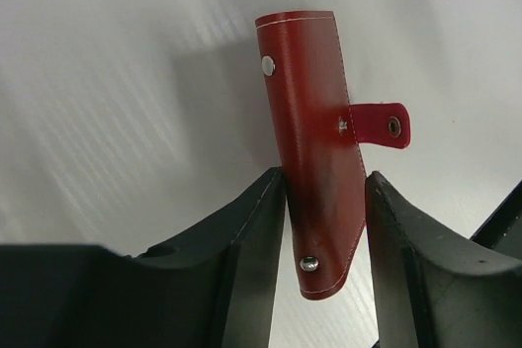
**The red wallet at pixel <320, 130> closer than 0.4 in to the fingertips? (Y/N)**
N.

